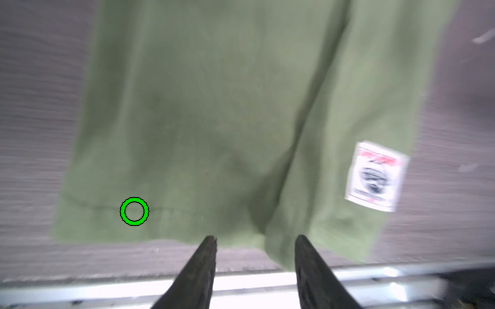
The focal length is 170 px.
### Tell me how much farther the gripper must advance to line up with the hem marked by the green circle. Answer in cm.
roughly 3cm

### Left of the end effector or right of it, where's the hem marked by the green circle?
left

